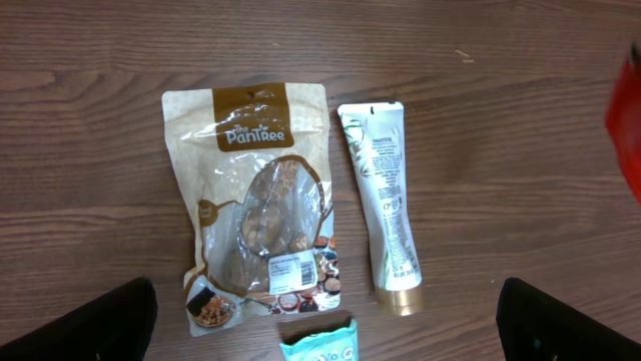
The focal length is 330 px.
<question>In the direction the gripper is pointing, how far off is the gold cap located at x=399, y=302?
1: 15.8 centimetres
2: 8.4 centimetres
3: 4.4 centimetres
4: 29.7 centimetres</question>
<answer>1</answer>
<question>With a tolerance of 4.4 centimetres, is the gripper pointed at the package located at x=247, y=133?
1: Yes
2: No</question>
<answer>2</answer>
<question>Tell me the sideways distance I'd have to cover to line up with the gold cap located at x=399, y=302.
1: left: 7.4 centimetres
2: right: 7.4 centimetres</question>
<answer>2</answer>
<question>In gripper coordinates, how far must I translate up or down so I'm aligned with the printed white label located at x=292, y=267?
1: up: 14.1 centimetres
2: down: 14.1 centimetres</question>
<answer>2</answer>
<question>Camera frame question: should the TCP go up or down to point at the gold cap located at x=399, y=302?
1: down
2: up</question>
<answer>1</answer>
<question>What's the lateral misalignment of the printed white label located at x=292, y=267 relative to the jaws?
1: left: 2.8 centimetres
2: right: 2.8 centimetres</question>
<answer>1</answer>
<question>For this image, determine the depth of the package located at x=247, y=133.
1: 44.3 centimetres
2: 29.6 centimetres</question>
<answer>2</answer>
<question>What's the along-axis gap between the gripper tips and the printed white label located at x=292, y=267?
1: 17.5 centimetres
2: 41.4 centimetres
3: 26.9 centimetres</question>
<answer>1</answer>
